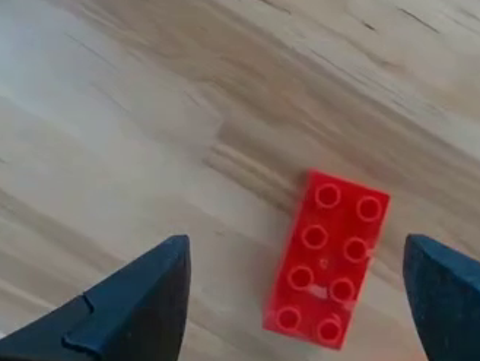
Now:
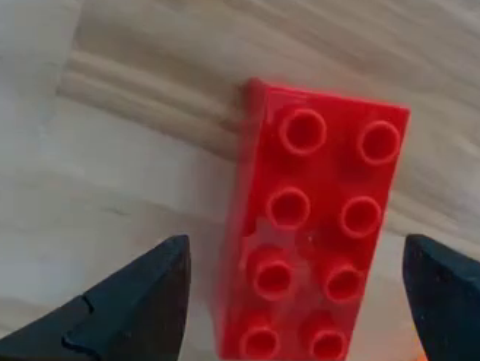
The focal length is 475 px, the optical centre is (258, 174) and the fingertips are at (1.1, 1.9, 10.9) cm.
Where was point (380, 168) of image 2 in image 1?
[369, 224]
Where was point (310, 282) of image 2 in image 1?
[322, 285]
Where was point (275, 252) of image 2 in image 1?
[303, 262]
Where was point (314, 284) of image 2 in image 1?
[324, 287]
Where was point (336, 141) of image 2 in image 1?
[345, 204]
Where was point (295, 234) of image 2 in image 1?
[316, 253]
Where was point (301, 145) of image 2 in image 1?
[325, 202]
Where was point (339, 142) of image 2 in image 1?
[347, 205]
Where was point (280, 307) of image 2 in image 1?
[302, 296]
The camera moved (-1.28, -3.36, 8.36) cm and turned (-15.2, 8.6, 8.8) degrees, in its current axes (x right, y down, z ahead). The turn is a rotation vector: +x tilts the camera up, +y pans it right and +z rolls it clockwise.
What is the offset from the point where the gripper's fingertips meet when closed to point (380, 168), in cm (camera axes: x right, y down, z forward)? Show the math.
Match in image 1: (369, 224)
Lens distortion: small
Corrected for the turn = (369, 224) rotated by (15.2, -8.6, -8.8) degrees = (293, 86)
Disparity in x = 293 - 380 = -87 px
Pixels from centre = 293 - 258 = 35 px
Depth = (focal length · move right - pixels from centre · move ahead) / disparity = (475 · (-1.28) - 35 · 8.36) / (-87) = (-608 - 292.6) / (-87) = -900.6 / (-87) = 10.4 cm
Right of the camera = (x - centre x) · depth / focal length = (380 - 258) · 10.4 / 475 = 2.7 cm
Down from the camera = (y - centre y) · depth / focal length = (168 - 174) · 10.4 / 475 = -0.1 cm
From the fingertips = (right, down, depth) - fingertips = (2.7, -0.1, 10.4) - (1.1, 1.9, 10.9) = (1.6, -2.0, -0.5) cm
Is that point where the fingertips would close? no
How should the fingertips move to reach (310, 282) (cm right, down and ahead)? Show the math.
Match in image 1: (322, 285)
Lens distortion: small
Corrected for the turn = (322, 285) rotated by (15.2, -8.6, -8.8) degrees = (256, 152)
Disparity in y = 152 - 282 = -130 px
Pixels from centre = 152 - 174 = -22 px
Depth = (focal length · move down - pixels from centre · move ahead) / disparity = (475 · (-3.36) - (-22) · 8.36) / (-130) = (-1596 - (-183.92)) / (-130) = -1412.08 / (-130) = 10.9 cm
Right of the camera = (x - centre x) · depth / focal length = (310 - 258) · 10.9 / 475 = 1.2 cm
Down from the camera = (y - centre y) · depth / focal length = (282 - 174) · 10.9 / 475 = 2.5 cm
From the fingertips = (right, down, depth) - fingertips = (1.2, 2.5, 10.9) - (1.1, 1.9, 10.9) = (0.1, 0.6, 0.0) cm
Is that point where the fingertips would close? yes
